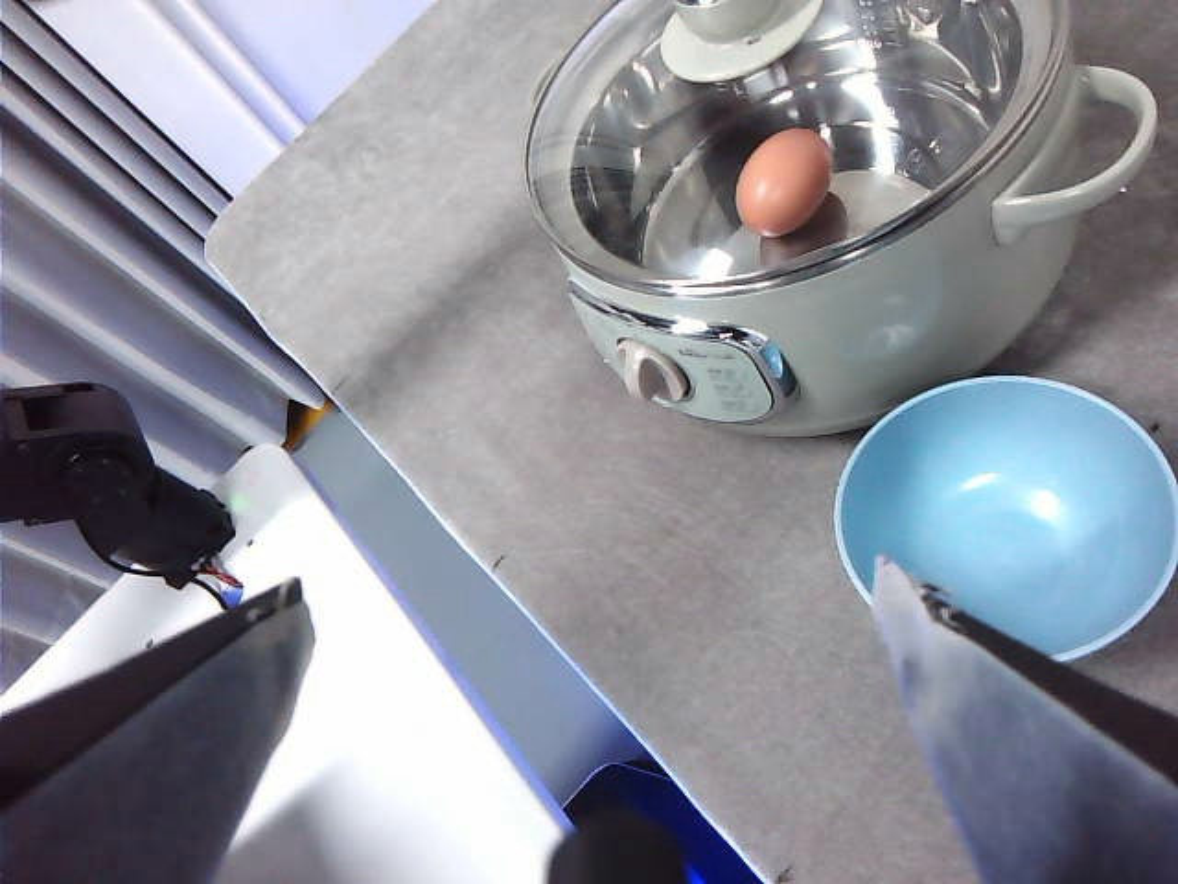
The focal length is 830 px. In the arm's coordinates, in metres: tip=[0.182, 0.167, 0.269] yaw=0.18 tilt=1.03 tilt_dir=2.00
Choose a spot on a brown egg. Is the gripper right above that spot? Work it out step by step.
Brown egg: at (783, 183)
Where the gripper would land: (836, 855)
Error right in the image ~ 0.030 m (as if seen from straight overhead; perspective puts the point's pixel left of the landing spot)
Error up in the image ~ 0.279 m
Image right, in the arm's axes = (cos(yaw), sin(yaw)) = (cos(0.18), sin(0.18)) = (0.984, 0.179)
Image up, in the arm's axes = (-sin(yaw), cos(yaw)) = (-0.179, 0.984)
Move = error right * image right + error up * image up = 0.030 * (0.984, 0.179) + 0.279 * (-0.179, 0.984) = (-0.020, 0.280) m
Goal = tip + move = (0.182, 0.167) + (-0.020, 0.280) = (0.162, 0.447) m
Distance to move = sqrt((-0.020)**2 + 0.280**2) = 0.281 m
Lined up (within 0.02 m)? 0.281 >= 0.02, so no
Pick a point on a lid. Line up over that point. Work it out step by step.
Lid: at (917, 91)
Where the gripper would land: (836, 855)
Error right in the image ~ 0.102 m
Error up in the image ~ 0.332 m
Image right, in the arm's axes = (cos(yaw), sin(yaw)) = (cos(0.18), sin(0.18)) = (0.984, 0.179)
Image up, in the arm's axes = (-sin(yaw), cos(yaw)) = (-0.179, 0.984)
Move = error right * image right + error up * image up = 0.102 * (0.984, 0.179) + 0.332 * (-0.179, 0.984) = (0.041, 0.345) m
Goal = tip + move = (0.182, 0.167) + (0.041, 0.345) = (0.223, 0.512) m
Distance to move = sqrt(0.041**2 + 0.345**2) = 0.347 m
Already lined up (within 0.02 m)? 0.347 >= 0.02, so no
